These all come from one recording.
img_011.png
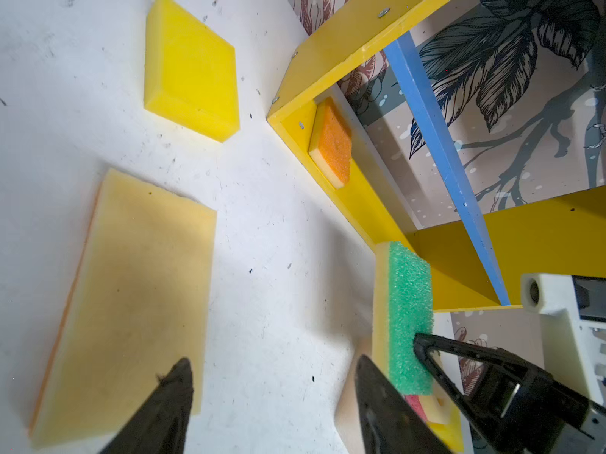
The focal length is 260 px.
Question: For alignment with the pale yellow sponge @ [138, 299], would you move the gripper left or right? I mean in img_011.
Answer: left

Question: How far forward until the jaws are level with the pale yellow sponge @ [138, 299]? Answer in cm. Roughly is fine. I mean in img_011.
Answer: 4

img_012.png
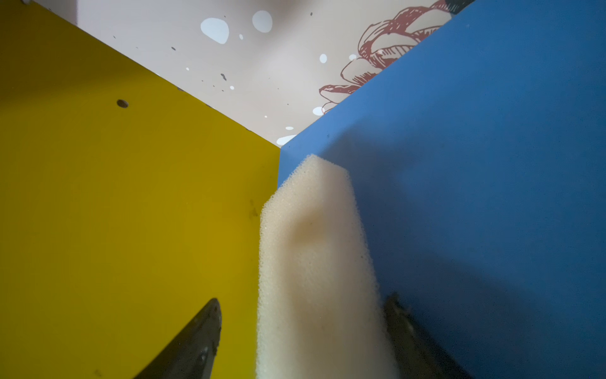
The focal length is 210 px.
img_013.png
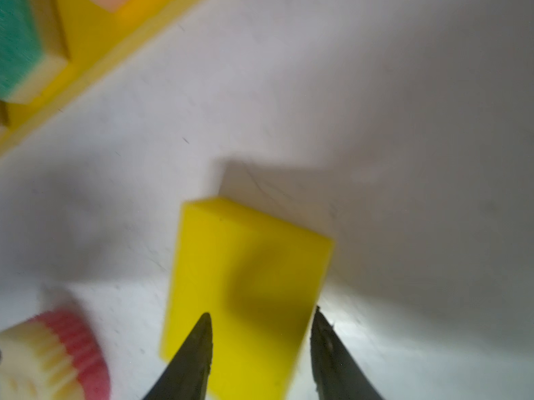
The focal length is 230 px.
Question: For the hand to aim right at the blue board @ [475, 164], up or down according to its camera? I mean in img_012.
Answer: up

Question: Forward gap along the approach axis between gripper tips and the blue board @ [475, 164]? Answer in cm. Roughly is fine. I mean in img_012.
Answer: 2

